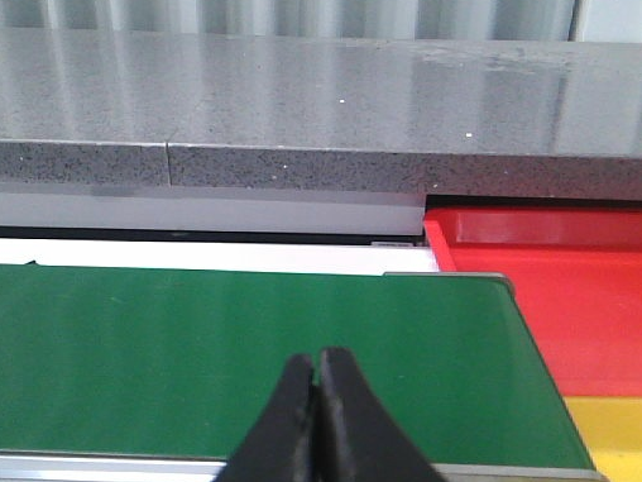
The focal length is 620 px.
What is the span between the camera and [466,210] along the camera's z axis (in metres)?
0.53

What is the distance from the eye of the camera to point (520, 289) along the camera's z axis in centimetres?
48.7

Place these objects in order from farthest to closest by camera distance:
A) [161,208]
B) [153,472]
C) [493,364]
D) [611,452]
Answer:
1. [161,208]
2. [611,452]
3. [493,364]
4. [153,472]

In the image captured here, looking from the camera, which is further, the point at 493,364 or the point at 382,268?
the point at 382,268

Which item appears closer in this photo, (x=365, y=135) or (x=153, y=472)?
(x=153, y=472)

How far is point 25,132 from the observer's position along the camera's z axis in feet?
1.75

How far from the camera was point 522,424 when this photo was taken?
26.7cm

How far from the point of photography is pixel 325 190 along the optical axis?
52.6 cm

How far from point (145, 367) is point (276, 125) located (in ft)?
1.04

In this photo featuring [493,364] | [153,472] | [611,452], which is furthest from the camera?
[611,452]

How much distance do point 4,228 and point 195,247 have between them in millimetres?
181

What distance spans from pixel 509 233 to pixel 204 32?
730 mm

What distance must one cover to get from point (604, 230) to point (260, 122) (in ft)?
1.05

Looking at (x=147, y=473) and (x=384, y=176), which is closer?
(x=147, y=473)

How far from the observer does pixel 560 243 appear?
54.0cm

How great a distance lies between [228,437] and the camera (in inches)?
10.19

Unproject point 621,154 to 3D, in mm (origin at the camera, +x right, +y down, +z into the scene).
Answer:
(241, -69, 501)

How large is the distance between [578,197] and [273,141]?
258 millimetres

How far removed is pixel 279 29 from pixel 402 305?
0.83m

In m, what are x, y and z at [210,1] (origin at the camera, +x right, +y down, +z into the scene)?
(-0.188, -0.406, 1.051)

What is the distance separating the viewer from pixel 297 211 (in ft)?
1.81

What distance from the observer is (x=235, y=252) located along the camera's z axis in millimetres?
546

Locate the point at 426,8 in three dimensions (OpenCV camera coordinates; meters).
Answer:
(0.177, -0.390, 1.036)
